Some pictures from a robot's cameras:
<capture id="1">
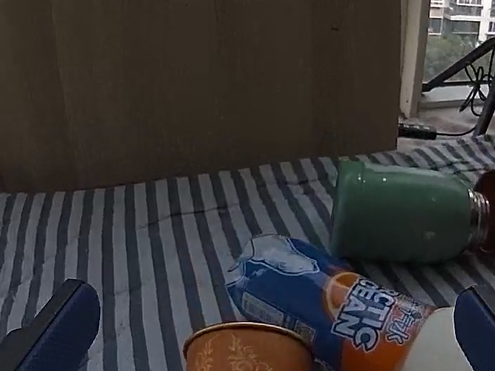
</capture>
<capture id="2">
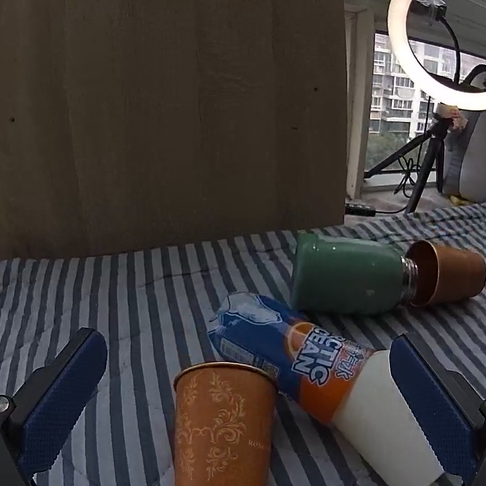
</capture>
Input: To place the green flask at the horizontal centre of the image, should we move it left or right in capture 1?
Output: left
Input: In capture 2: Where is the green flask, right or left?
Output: right
